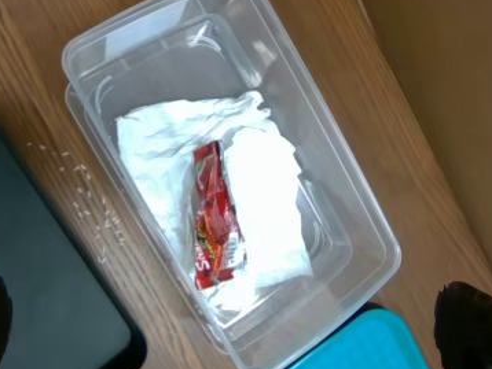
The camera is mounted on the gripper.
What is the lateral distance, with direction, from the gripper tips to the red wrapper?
left by 0.007 m
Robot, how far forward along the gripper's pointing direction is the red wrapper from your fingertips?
0.258 m
